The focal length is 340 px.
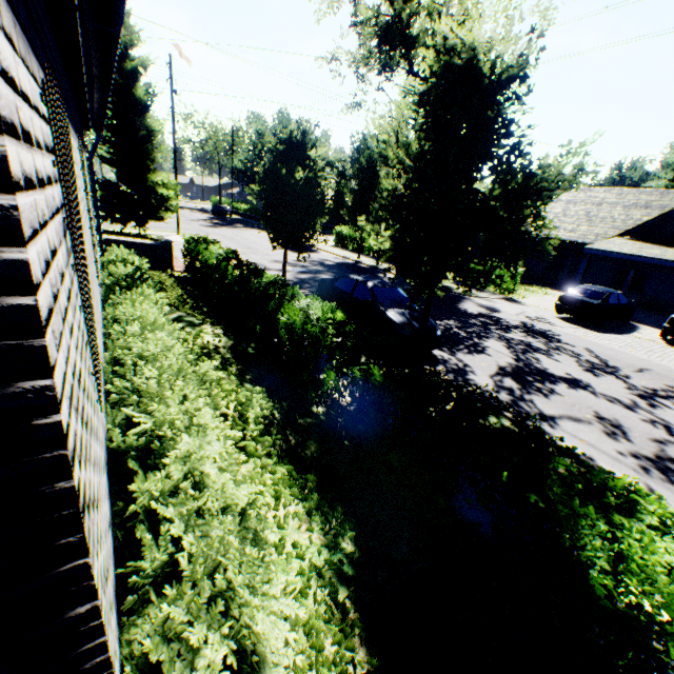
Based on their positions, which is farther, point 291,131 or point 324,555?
point 291,131

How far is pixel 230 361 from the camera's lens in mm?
6527

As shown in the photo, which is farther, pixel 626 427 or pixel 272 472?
pixel 626 427

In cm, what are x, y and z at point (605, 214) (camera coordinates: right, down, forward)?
(2017, -923, 2536)

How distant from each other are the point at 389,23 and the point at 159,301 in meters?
28.2

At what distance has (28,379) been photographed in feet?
2.96

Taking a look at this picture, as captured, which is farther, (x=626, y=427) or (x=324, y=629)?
(x=626, y=427)

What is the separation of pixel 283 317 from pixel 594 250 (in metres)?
22.2

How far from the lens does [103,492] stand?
1.95 metres

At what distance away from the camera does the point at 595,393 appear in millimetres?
8930

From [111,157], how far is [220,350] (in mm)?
21698

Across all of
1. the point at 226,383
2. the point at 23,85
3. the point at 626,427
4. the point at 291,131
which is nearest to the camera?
the point at 23,85

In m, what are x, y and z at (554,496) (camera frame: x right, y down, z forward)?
(1.83, 1.34, 2.84)

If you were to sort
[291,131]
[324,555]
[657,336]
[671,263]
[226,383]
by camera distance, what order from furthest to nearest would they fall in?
[671,263] → [657,336] → [291,131] → [226,383] → [324,555]

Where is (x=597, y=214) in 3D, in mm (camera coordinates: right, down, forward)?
(19868, -9352, 25688)

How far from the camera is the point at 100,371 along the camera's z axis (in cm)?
252

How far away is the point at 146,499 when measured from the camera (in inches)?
92.0

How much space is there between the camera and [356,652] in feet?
8.33

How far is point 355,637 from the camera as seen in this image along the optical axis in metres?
2.67

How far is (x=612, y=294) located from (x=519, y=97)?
14051mm

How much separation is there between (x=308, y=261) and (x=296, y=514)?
20.6 m

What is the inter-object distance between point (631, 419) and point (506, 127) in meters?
7.07

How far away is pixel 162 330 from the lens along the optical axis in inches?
178
